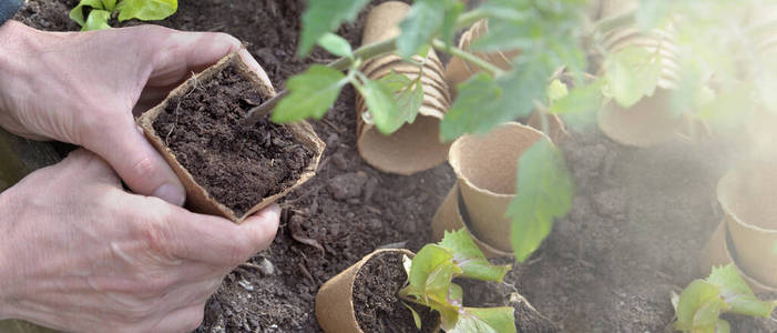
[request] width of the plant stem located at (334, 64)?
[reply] 0.7 cm wide.
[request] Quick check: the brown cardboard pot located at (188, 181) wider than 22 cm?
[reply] no
